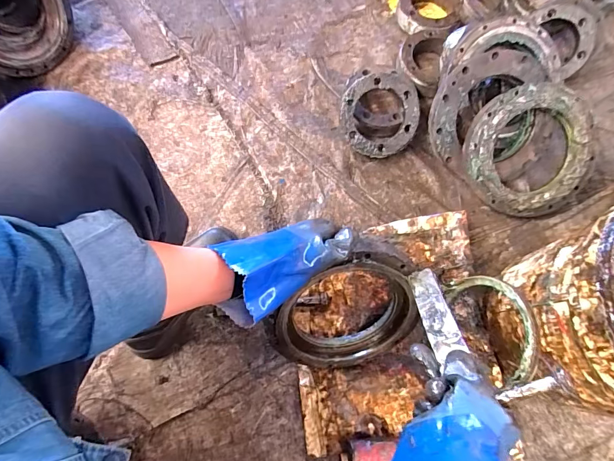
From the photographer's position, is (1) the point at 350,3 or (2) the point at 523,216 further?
(1) the point at 350,3

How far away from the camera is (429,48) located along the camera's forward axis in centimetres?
83.6

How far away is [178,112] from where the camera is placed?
830 mm

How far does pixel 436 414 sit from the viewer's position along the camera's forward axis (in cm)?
31.1

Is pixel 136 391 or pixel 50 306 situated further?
pixel 136 391

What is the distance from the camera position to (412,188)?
0.757 m

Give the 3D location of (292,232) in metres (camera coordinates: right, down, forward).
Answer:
(-0.017, 0.003, 0.452)

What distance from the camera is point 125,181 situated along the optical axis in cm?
31.1

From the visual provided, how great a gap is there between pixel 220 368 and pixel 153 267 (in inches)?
15.28

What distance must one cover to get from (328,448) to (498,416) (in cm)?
38.0

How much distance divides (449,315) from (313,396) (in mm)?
303

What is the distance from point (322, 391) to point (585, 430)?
17.54 inches

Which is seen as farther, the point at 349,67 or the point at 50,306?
the point at 349,67

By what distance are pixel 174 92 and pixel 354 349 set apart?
685 millimetres

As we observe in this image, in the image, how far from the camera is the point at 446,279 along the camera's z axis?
0.665m

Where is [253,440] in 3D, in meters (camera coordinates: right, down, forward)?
(-0.090, 0.350, 0.616)

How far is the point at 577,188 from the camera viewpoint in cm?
69.6

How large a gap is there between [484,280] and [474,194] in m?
0.213

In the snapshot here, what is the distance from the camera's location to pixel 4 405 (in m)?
0.223

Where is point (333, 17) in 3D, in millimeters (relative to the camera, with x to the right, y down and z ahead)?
(63, -515, 893)

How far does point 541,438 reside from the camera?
2.022 ft

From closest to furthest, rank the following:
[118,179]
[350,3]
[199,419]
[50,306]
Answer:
[50,306]
[118,179]
[199,419]
[350,3]

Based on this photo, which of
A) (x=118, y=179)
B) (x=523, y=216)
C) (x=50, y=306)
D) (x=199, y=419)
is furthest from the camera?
(x=523, y=216)
